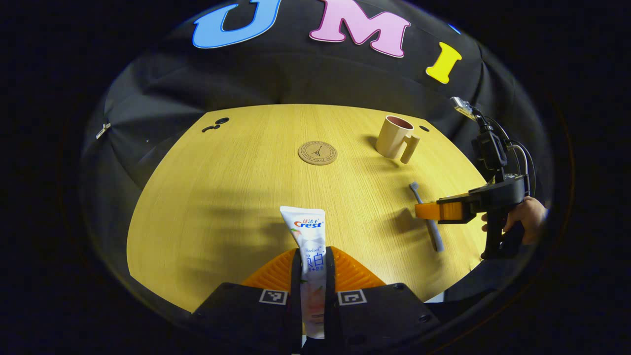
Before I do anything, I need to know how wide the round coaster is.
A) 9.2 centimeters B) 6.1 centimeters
A
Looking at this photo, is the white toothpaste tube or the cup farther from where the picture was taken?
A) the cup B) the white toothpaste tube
A
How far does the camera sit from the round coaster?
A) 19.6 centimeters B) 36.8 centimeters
B
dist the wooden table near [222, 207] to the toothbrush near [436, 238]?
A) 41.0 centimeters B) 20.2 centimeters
A
